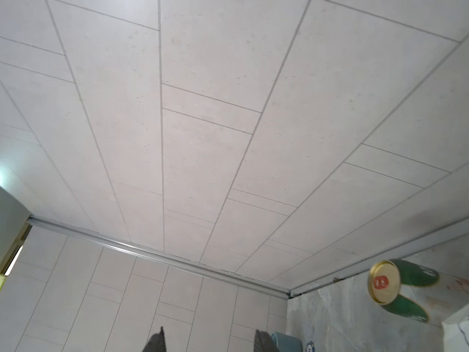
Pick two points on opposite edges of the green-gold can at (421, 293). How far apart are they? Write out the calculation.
True span ≈ 6.2 cm
Endpoints: (413, 319), (429, 268)
Apparent span = sqrt((429 - 413)^2 + (319 - 268)^2) = 53 px
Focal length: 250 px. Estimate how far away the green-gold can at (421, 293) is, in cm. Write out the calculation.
Depth = focal length * true span / apparent span = 250 * 6.2 / 53 = 29.2 cm
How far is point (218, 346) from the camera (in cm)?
82.9
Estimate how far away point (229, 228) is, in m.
0.620
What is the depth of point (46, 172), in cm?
58.4
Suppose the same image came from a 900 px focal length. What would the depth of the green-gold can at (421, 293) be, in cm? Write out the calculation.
Depth = focal length * true span / apparent span = 900 * 6.2 / 53 = 105.3 cm
